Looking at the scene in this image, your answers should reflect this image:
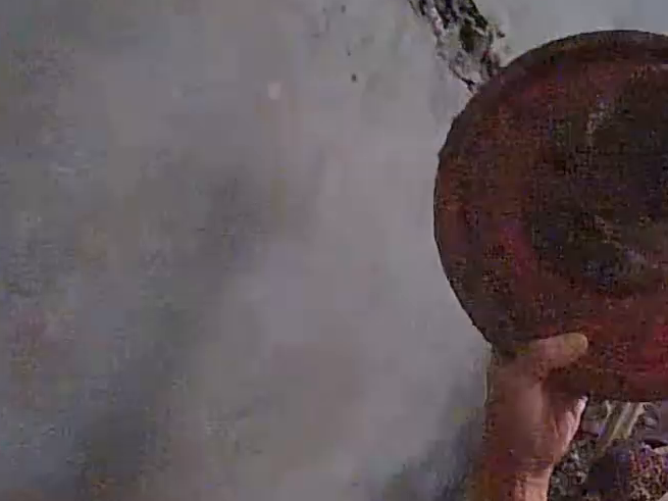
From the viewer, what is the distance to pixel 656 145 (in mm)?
434

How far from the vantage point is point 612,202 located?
43.5 centimetres

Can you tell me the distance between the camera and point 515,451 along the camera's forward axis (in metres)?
0.424

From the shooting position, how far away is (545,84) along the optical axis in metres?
0.473
